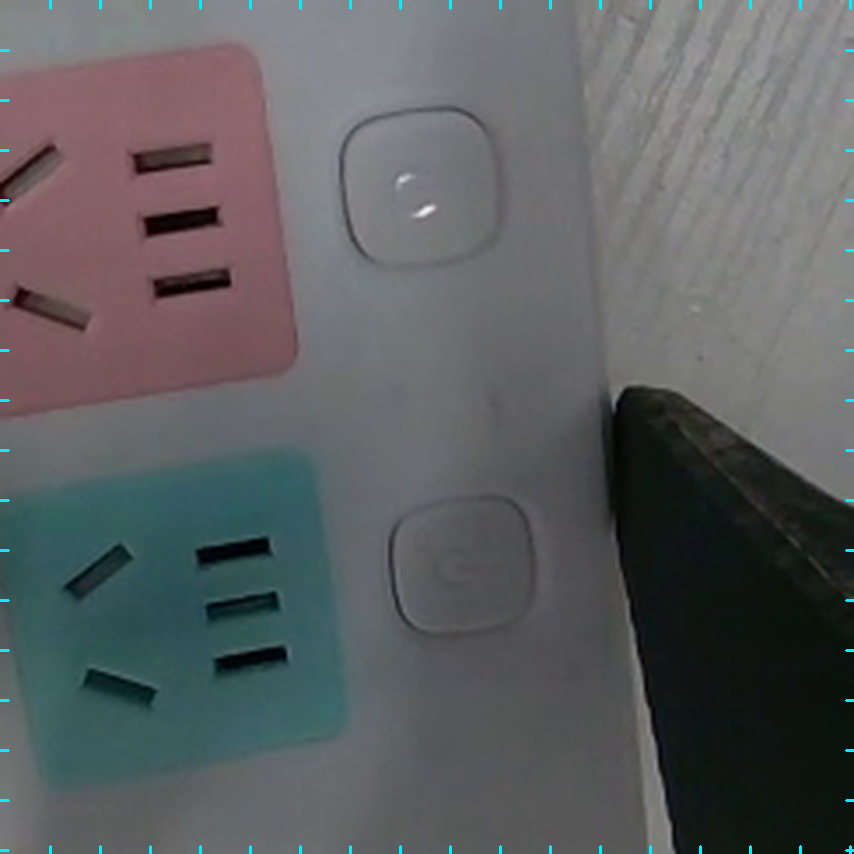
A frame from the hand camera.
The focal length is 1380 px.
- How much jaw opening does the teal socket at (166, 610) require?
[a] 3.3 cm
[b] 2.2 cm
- [a] 3.3 cm
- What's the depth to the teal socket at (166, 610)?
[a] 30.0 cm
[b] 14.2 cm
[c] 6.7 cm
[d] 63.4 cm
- [b] 14.2 cm
